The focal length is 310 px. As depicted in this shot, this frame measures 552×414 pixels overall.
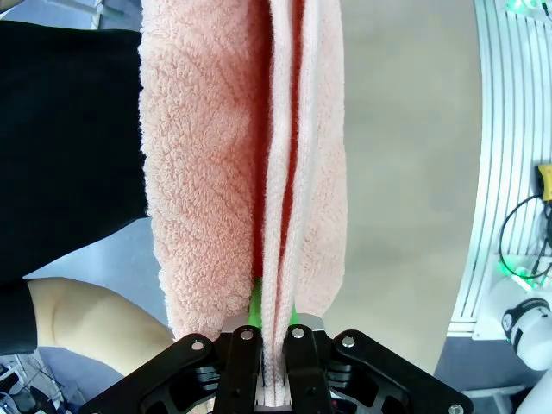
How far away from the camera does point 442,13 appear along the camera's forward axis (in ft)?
1.39

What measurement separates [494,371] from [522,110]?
1834 millimetres

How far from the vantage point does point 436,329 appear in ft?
1.81

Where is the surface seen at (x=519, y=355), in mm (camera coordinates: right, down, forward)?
(506, 297, 454)

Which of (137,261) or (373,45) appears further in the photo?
(137,261)

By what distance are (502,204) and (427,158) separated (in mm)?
294

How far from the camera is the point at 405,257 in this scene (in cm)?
54.0

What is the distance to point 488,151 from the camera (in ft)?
1.90

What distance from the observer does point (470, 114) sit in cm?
45.4

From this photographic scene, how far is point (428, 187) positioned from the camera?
50.3 centimetres

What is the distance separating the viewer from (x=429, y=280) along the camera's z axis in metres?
0.54

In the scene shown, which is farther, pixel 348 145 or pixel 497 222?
pixel 497 222

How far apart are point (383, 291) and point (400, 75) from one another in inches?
15.67

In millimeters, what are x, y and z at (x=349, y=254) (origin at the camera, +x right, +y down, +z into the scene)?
(138, 79, 565)

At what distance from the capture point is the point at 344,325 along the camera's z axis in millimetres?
599

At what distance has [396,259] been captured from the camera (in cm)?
54.5

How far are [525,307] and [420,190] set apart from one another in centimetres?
37.1

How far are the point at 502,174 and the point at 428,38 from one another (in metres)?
0.36

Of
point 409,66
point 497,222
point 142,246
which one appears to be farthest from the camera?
point 142,246

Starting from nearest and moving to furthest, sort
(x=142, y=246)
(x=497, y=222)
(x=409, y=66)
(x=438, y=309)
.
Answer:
1. (x=409, y=66)
2. (x=438, y=309)
3. (x=497, y=222)
4. (x=142, y=246)

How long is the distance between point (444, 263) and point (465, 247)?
0.05 m

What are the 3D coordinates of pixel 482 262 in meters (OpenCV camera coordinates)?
(0.500, 0.122, 0.634)

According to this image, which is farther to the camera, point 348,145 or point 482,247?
point 482,247
